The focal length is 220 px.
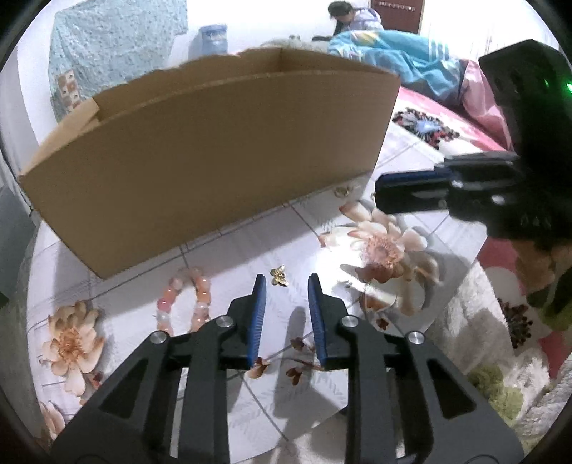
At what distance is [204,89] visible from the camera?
86mm

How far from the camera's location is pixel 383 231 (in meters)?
0.179

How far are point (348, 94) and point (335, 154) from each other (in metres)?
0.057

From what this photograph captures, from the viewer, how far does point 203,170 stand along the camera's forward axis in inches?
4.88

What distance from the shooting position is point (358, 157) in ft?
0.653

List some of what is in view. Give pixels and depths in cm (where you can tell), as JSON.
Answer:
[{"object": "open cardboard box", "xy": [214, 157], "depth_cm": 12.2}, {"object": "pink bead bracelet", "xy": [182, 303]}, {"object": "person", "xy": [352, 18]}]

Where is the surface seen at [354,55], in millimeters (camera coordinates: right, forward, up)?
(226, 545, 579)

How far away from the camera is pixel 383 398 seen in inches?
1.63

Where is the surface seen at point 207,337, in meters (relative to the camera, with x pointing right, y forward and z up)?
(-0.029, 0.068, -0.040)

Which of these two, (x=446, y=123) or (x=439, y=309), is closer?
(x=439, y=309)

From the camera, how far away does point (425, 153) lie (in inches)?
9.77

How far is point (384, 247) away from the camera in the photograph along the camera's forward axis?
0.550ft

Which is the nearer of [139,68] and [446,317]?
[446,317]

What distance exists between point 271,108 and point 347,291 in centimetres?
12.9

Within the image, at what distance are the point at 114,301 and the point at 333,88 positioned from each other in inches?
8.82

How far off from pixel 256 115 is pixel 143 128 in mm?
63

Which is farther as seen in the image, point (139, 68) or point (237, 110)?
point (139, 68)

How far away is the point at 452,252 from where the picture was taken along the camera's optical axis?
0.164m
